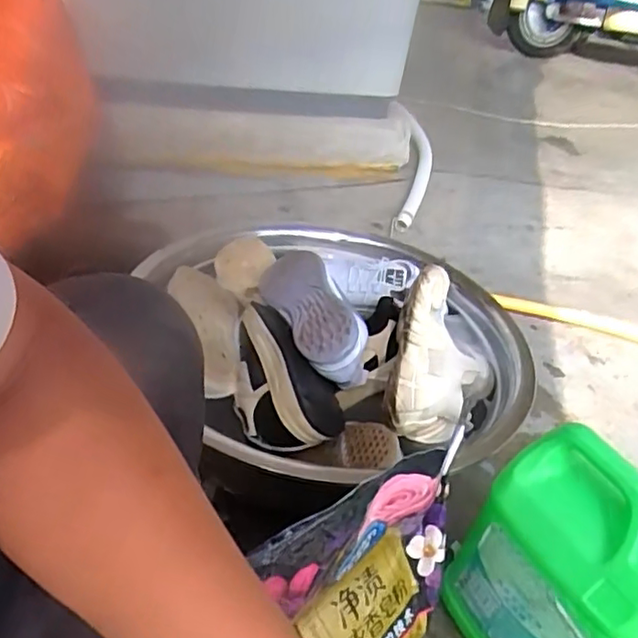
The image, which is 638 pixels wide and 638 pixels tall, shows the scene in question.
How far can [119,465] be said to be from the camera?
10.98 inches

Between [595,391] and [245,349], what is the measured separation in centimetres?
67.5

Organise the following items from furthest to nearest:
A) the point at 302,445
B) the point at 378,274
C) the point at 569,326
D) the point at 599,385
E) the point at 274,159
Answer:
the point at 274,159 → the point at 569,326 → the point at 599,385 → the point at 378,274 → the point at 302,445

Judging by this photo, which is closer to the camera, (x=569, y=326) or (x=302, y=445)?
(x=302, y=445)

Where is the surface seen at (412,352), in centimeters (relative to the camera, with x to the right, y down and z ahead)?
(11.0, 3.9, 72.4)

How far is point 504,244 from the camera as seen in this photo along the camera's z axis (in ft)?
4.936

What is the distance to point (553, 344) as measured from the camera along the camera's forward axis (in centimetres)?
122.7

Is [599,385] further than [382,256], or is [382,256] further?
[599,385]

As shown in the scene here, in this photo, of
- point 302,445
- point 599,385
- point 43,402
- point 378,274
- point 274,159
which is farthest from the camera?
point 274,159

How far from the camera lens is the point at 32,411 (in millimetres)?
275

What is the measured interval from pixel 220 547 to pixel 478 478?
726 mm

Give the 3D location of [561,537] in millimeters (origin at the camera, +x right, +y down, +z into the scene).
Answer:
(221, 200, 566)

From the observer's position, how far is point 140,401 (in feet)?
1.016

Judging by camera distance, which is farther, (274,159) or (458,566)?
(274,159)

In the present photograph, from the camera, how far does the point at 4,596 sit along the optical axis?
12.05 inches

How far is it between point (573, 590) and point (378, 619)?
0.176 metres

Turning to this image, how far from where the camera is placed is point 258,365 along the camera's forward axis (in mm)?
756

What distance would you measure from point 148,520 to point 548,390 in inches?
37.98

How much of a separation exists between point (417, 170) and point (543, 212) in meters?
0.349

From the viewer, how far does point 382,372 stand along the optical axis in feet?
2.710

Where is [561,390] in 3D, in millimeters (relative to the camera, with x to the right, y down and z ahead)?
(432, 127, 1106)

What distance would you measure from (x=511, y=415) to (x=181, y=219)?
2.819 feet

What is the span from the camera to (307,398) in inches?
27.21
